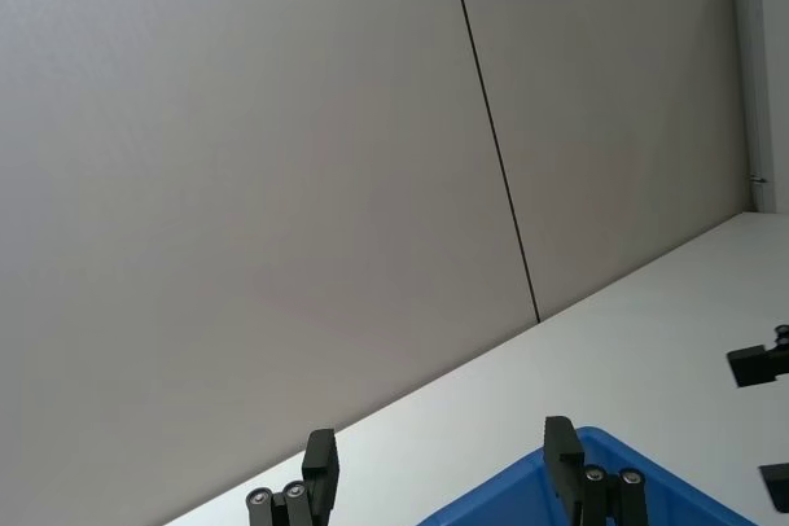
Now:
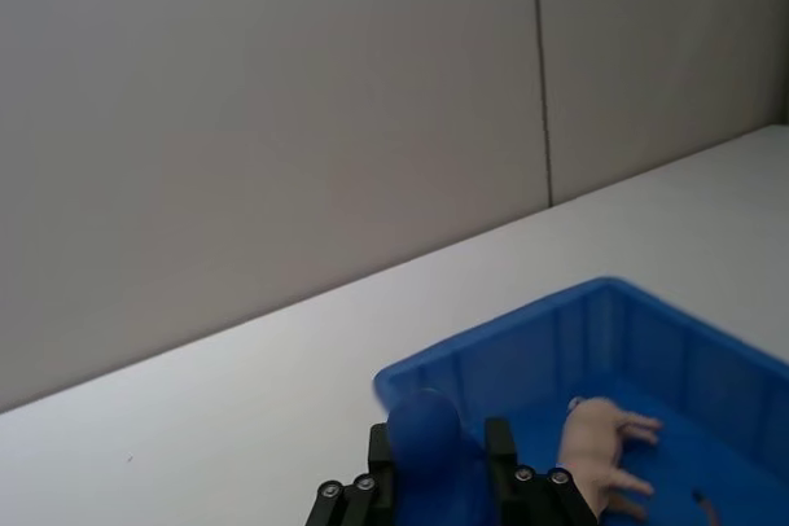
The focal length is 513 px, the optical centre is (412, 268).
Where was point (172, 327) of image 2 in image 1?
[177, 495]
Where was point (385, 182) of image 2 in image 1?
[374, 325]
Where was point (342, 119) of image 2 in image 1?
[327, 275]
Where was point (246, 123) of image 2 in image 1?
[237, 293]
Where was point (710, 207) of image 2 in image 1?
[691, 312]
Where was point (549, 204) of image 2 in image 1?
[537, 318]
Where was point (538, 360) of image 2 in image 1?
[529, 521]
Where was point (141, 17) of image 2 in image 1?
[137, 217]
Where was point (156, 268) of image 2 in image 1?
[159, 441]
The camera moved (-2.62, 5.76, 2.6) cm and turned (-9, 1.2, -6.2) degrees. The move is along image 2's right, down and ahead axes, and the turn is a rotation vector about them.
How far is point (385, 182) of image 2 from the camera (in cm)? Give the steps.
Same point in image 1: (374, 325)
Lens distortion: small
With the camera's turn undone = (374, 325) rotated by (9, -1.2, 6.2) degrees = (362, 239)
Parallax in y = 239 - 182 = 57 px
Pixels from centre = 239 - 268 = -29 px
Depth = (focal length · move down - pixels from centre · move ahead) / parallax = (513 · 5.76 - (-29) · 2.6) / 57 = (2954.88 - (-75.4)) / 57 = 3030.28 / 57 = 53.2 cm
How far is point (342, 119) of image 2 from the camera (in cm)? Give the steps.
Same point in image 1: (327, 275)
Lens distortion: small
With the camera's turn undone = (327, 275) rotated by (9, -1.2, 6.2) degrees = (319, 184)
Parallax in y = 184 - 119 = 65 px
Pixels from centre = 184 - 268 = -84 px
Depth = (focal length · move down - pixels from centre · move ahead) / parallax = (513 · 5.76 - (-84) · 2.6) / 65 = (2954.88 - (-218.4)) / 65 = 3173.28 / 65 = 48.8 cm
